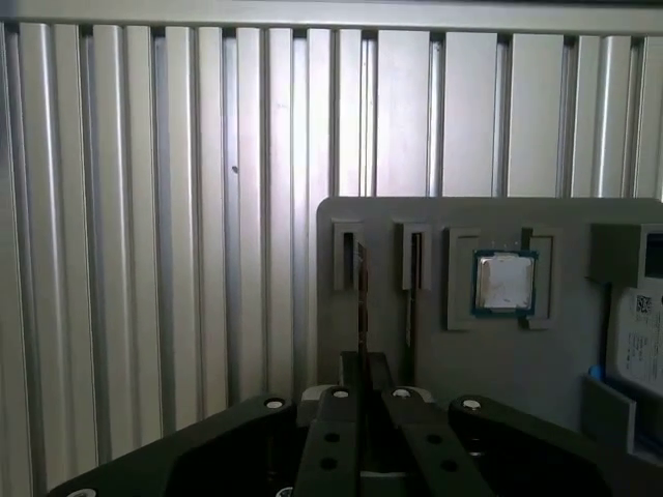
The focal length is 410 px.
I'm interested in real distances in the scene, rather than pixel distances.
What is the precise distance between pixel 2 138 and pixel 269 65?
15.6cm

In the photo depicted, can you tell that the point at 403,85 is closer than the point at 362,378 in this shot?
No

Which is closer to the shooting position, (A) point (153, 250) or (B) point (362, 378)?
(B) point (362, 378)

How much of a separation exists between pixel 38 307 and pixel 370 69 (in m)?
0.237

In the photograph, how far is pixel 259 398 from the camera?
11.0 cm

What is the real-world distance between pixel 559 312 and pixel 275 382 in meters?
0.174

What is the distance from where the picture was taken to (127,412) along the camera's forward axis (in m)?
0.245

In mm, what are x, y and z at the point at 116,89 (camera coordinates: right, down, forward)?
(-122, -92, 228)

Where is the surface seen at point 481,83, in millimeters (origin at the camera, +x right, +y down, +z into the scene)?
(86, -98, 235)

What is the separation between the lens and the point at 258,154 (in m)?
0.234

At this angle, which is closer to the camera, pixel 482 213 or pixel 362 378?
pixel 362 378

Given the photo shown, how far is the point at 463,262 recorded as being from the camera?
0.741 ft

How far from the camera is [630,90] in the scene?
240 millimetres

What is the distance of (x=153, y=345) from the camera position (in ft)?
0.794

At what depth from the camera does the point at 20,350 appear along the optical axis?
0.785ft

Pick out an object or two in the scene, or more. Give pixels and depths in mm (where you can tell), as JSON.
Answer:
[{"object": "thin dark bluish-grey ram stick", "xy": [363, 295]}, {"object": "grey slotted tray", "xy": [487, 362], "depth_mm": 242}]

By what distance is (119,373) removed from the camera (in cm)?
24.3

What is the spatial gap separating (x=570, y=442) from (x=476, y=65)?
0.209 metres
